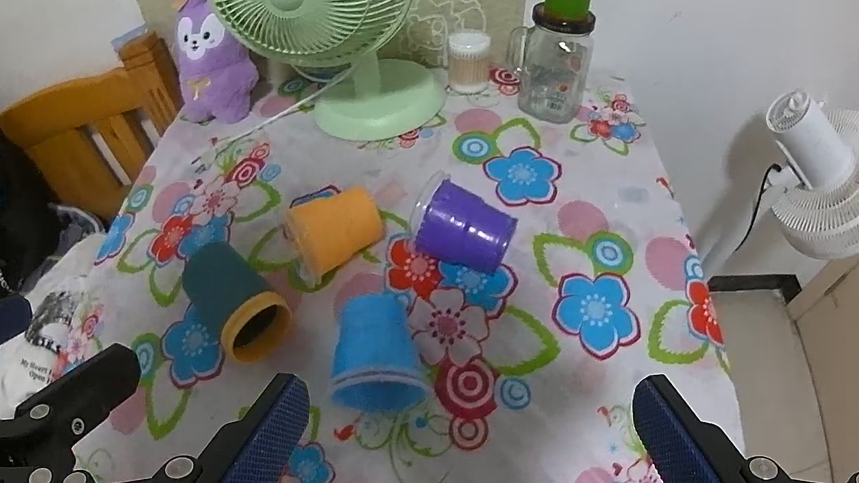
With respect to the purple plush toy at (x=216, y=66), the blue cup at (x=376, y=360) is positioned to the right in the frame.
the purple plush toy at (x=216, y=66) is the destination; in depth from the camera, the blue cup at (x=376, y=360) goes farther
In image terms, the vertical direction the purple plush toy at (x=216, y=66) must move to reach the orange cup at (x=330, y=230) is down.
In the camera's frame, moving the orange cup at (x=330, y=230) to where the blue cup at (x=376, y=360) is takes 2 inches to the right, 4 inches down and 3 inches back.
